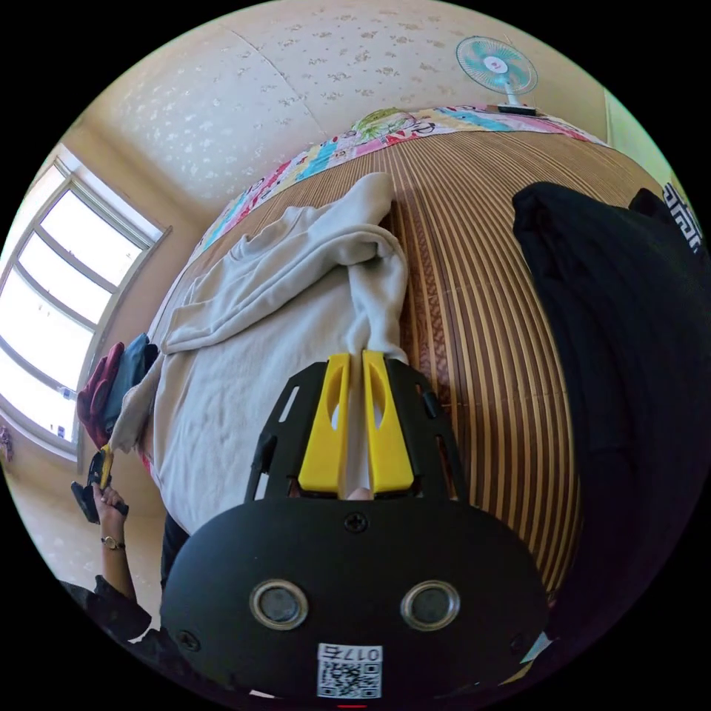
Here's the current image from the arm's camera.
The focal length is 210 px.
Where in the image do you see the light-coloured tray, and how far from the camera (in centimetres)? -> I don't see the light-coloured tray anywhere in the frame.
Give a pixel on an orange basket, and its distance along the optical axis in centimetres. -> I don't see the orange basket anywhere in the frame.
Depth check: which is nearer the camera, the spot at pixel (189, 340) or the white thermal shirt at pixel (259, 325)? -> the white thermal shirt at pixel (259, 325)
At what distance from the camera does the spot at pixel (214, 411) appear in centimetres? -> roughly 21.9 cm
